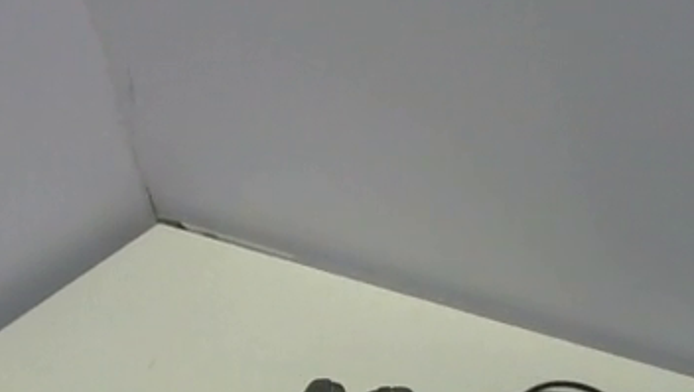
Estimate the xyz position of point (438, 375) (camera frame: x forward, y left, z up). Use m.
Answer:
(0.708, -0.078, -0.151)

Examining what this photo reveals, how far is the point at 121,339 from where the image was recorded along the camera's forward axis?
0.825m

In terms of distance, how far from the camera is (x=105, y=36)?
944mm

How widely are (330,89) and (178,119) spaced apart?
229 mm

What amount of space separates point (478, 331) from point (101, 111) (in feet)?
1.628

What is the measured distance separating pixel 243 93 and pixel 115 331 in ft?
0.868

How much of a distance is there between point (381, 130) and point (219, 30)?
7.50 inches

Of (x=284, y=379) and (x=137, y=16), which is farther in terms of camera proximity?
(x=137, y=16)

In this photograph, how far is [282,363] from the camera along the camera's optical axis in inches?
29.62

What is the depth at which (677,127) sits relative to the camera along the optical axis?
58.5 centimetres

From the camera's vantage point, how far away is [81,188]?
3.189 ft

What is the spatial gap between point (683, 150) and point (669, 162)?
0.57 inches

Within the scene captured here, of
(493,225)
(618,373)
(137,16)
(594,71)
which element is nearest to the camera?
(594,71)

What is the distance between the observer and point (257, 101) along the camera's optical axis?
84.3cm

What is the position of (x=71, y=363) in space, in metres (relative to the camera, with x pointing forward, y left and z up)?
(0.802, 0.259, -0.159)

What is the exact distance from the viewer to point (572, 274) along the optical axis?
70.0 cm

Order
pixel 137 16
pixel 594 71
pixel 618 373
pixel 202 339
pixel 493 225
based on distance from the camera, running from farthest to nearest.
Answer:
pixel 137 16
pixel 202 339
pixel 493 225
pixel 618 373
pixel 594 71

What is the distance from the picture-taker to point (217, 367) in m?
0.763

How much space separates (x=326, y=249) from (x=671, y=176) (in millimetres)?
381

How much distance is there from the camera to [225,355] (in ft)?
2.550

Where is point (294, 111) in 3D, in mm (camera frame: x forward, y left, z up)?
(814, 48, 77)

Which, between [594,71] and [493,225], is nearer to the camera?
[594,71]
